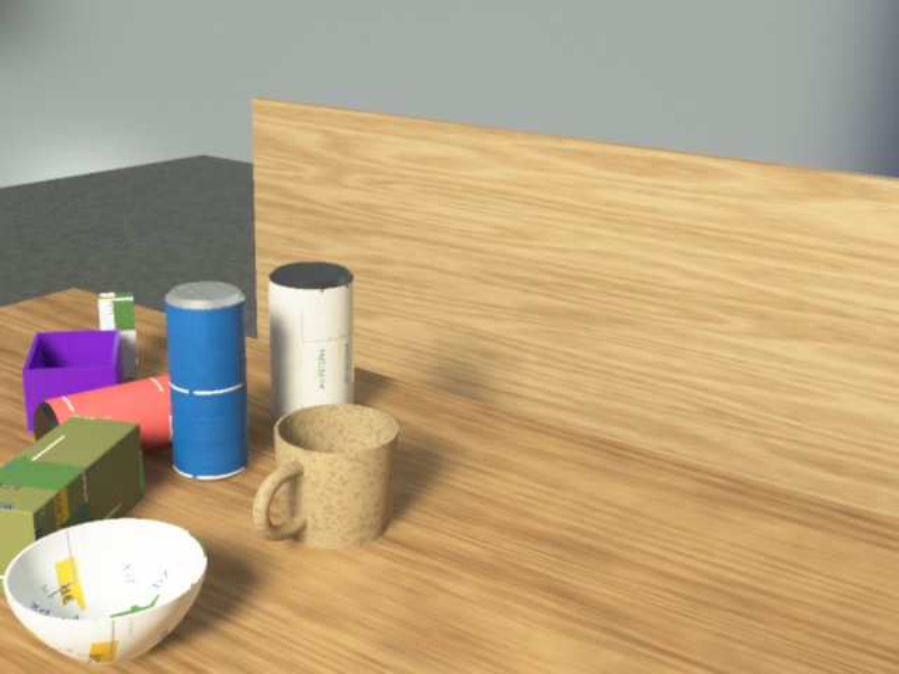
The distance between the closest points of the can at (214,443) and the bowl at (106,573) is 131 mm.
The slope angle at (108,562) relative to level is 58 deg.
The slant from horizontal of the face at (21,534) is 90 deg.
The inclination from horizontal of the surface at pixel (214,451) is 90 deg.
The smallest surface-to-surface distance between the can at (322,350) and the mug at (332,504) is 104 mm.
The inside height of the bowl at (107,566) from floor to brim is 39 mm.
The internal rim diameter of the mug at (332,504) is 75 mm.
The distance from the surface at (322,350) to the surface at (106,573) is 265 mm.
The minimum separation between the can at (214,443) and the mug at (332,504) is 55 mm.
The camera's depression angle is 19 deg.
